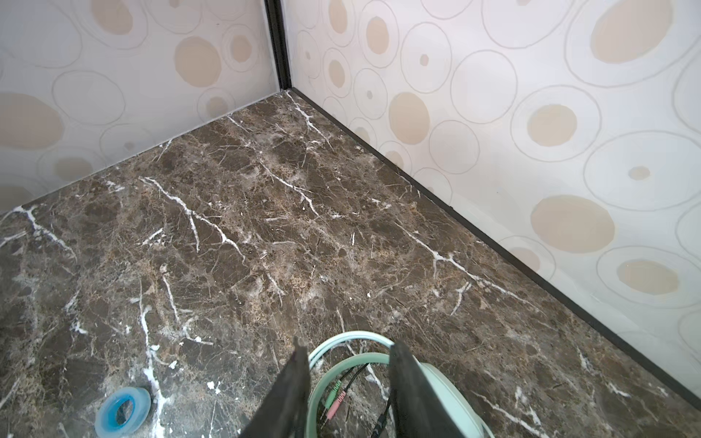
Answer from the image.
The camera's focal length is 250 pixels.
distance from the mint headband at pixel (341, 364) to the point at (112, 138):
67.8cm
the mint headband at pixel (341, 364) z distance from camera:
31.5cm
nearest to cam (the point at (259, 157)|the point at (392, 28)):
The point at (392, 28)
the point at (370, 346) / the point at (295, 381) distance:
33.3cm
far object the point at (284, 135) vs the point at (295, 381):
The point at (284, 135)
